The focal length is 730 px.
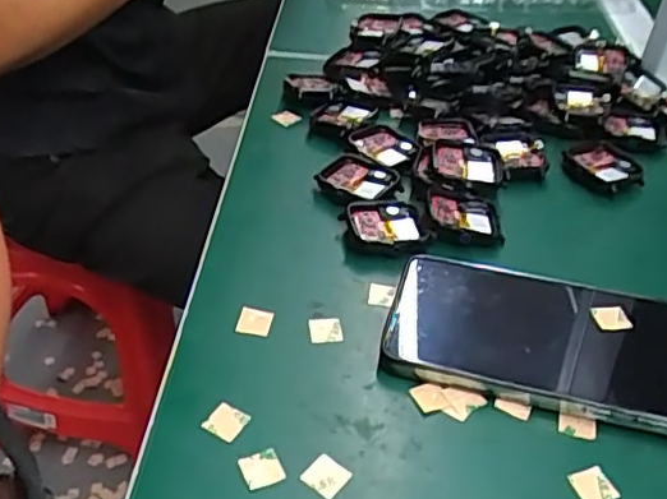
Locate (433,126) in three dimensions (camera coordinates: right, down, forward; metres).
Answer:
(0.067, -0.081, 0.487)

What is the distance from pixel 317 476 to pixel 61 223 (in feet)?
1.860

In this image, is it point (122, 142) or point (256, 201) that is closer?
point (256, 201)

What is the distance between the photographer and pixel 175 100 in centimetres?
80.5

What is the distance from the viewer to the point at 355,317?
14.16 inches

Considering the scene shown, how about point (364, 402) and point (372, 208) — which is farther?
point (372, 208)

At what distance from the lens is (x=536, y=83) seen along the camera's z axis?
530 mm

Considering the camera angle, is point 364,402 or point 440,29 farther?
point 440,29

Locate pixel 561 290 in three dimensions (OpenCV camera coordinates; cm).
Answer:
(11.1, 2.0, 35.5)

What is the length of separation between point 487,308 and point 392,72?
249 millimetres

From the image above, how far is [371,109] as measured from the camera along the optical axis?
1.653ft

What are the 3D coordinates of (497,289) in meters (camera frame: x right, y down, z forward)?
(0.082, 0.020, 0.364)

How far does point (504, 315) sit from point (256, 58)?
28.92 inches

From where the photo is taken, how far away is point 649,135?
497 millimetres

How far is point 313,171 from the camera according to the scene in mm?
451

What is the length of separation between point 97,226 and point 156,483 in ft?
1.706

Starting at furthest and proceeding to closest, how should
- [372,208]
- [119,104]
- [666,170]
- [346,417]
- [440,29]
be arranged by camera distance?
[119,104], [440,29], [666,170], [372,208], [346,417]

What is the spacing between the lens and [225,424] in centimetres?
30.4

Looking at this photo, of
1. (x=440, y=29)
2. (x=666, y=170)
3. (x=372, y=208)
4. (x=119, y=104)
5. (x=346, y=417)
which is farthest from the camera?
(x=119, y=104)

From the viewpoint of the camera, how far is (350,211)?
0.408 meters

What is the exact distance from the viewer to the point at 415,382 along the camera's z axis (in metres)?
0.326

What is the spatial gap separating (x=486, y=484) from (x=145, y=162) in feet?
1.815

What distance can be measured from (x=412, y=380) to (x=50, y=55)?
51.8cm
